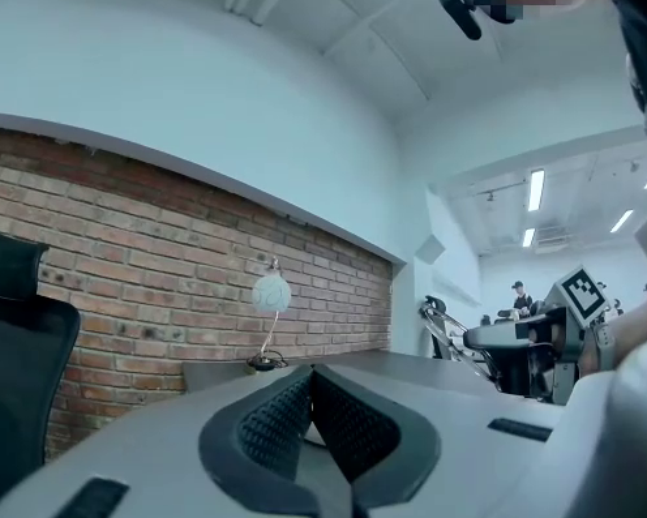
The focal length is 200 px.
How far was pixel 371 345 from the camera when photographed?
129.5cm

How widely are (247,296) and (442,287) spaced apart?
283.0 cm

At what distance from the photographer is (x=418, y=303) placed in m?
1.460

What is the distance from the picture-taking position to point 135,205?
20.24 inches

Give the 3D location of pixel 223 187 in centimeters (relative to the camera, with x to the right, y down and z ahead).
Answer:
(-39.4, -29.1, 70.5)

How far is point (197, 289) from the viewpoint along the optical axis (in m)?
0.637

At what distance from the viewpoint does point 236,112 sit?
70.4 cm

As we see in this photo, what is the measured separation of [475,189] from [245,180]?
3.743 metres

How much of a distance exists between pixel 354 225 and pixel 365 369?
0.762 m

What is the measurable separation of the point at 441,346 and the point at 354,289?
0.756 meters

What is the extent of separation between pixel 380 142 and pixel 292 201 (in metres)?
1.320

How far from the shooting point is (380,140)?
166.4 cm

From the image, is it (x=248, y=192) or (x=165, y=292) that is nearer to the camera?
(x=165, y=292)

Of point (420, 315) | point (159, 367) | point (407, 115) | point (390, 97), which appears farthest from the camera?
point (407, 115)

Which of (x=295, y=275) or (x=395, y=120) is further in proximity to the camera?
(x=395, y=120)

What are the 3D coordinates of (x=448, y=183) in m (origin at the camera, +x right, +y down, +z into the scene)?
(1.144, -0.696, 1.599)

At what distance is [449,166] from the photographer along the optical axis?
59.57 inches

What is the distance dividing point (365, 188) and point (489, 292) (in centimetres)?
587.8

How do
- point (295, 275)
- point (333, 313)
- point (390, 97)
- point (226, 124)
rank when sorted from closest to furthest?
point (226, 124)
point (295, 275)
point (333, 313)
point (390, 97)

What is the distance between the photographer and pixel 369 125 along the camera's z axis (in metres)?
1.581

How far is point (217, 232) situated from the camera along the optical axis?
722 millimetres

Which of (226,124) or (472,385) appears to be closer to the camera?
(472,385)

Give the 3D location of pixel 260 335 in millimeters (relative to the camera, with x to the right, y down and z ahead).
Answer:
(-267, 328, 771)
